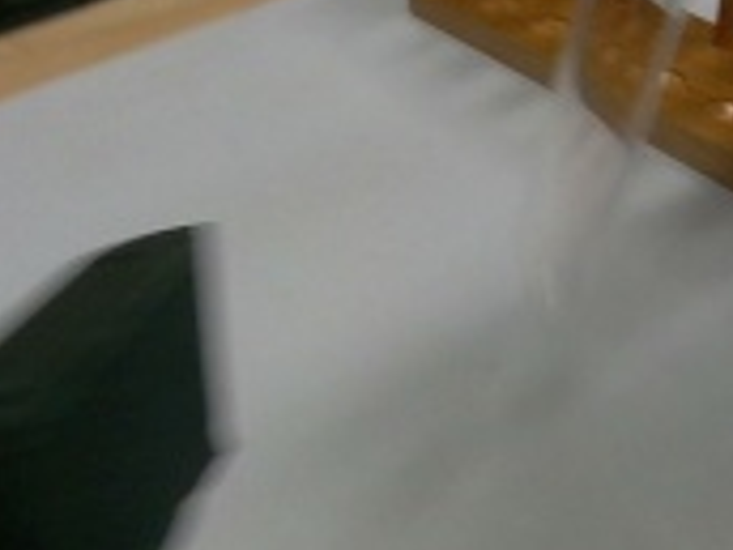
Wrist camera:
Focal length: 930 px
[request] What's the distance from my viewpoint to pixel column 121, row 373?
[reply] 7.7 centimeters
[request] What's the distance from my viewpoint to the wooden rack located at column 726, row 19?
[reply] 34.1 centimeters
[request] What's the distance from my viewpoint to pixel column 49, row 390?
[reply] 7.0 centimeters
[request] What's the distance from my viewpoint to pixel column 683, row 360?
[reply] 25.8 centimeters
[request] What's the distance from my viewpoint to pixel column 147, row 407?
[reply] 8.0 centimeters
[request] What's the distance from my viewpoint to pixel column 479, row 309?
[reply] 28.3 centimeters
